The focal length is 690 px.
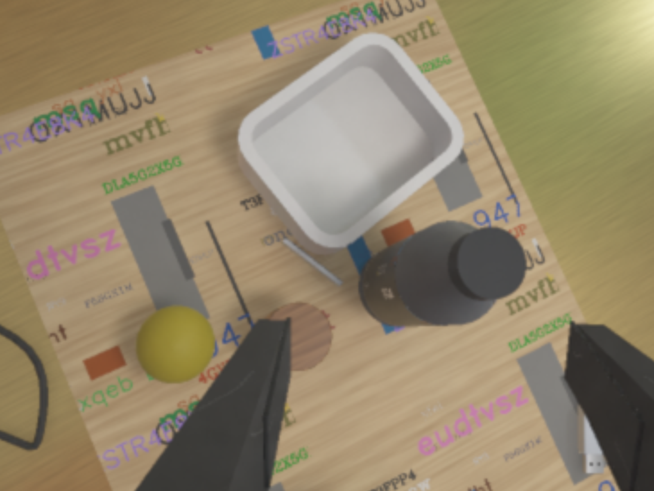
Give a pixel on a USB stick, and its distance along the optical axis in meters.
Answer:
[588,447], 0.431 meters

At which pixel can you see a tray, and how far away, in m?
[348, 142], 0.440 m

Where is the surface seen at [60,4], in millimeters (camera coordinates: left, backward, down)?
(163, -428, -148)

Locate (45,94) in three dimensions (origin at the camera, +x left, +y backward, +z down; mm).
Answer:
(168, -420, -91)

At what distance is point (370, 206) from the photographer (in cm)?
43.7

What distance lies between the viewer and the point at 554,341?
1.467 ft

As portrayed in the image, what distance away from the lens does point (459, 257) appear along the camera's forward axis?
0.909 ft

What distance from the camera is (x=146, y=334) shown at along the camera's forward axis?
377 mm

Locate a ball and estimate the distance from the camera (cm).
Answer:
(174, 344), 37.1 cm

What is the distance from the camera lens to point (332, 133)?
0.439 meters

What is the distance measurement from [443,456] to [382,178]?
0.177 meters

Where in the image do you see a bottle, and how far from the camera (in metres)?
[441, 275], 0.298 metres

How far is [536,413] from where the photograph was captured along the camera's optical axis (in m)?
0.440

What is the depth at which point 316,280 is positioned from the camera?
1.409ft

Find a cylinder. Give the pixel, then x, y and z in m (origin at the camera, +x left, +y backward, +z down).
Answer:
(305, 334), at (0.011, -0.376, 0.048)

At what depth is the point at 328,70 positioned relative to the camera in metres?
0.406
